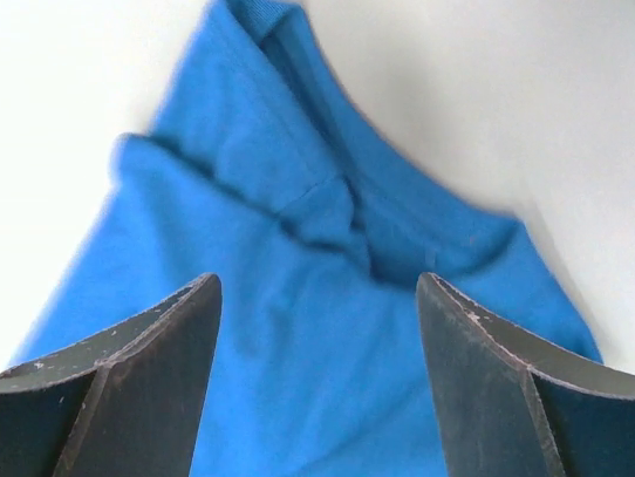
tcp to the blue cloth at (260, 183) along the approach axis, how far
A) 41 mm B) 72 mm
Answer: B) 72 mm
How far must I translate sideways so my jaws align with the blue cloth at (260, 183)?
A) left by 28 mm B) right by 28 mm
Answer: A) left by 28 mm
